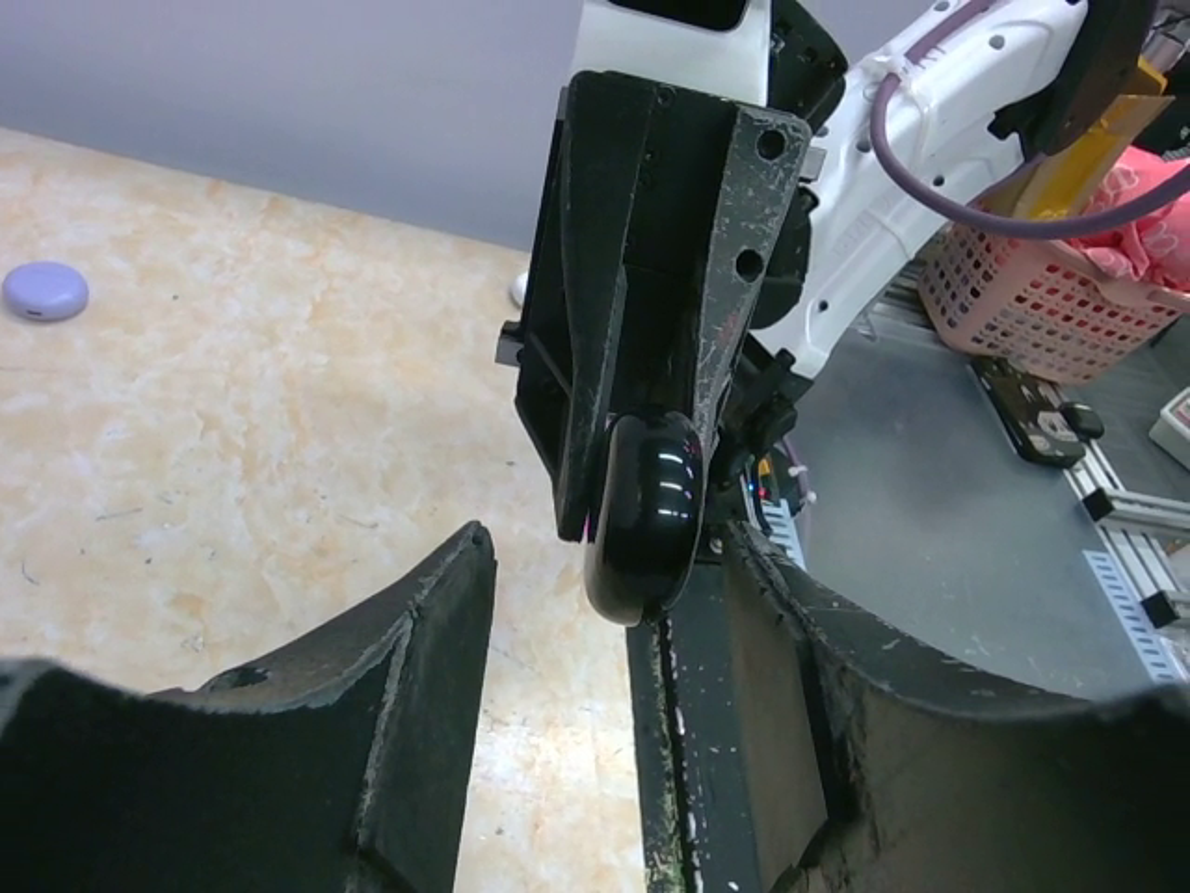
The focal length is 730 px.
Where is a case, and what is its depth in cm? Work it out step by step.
Pixel: (646, 512)
Edges: (624, 623), (670, 414)
Size in pixels = sqrt((670 - 624)^2 + (623 - 414)^2) = 214 px
Physical size ≈ 4.5 cm
Distance from the camera = focal length * physical size / size in pixels = 730 * 4.5 / 214 = 15.4 cm
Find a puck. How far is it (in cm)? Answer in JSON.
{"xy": [47, 291], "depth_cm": 50.7}
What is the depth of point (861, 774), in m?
0.067
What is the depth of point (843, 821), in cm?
7.3
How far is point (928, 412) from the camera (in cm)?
79.0
